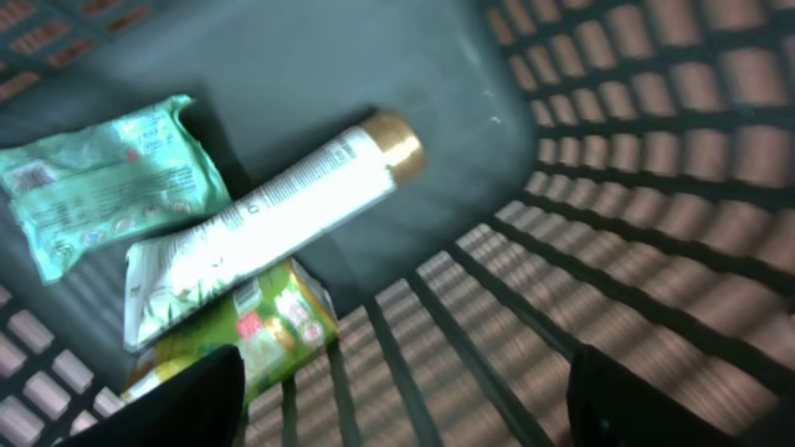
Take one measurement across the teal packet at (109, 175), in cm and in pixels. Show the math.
Real size: about 6.8 cm
Edge pixels: (91, 126), (132, 234)
Size in the image = sqrt((132 - 91)^2 + (234 - 126)^2) = 116 px
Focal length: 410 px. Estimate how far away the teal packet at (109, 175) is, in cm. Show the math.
Distance from the camera = focal length * real size / size in the image = 410 * 6.8 / 116 = 24.0 cm
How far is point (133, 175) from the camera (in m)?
0.243
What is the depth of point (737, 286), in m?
0.161
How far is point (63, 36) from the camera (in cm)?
19.8
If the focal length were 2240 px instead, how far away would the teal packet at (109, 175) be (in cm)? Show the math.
Distance from the camera = focal length * real size / size in the image = 2240 * 6.8 / 116 = 131.3 cm
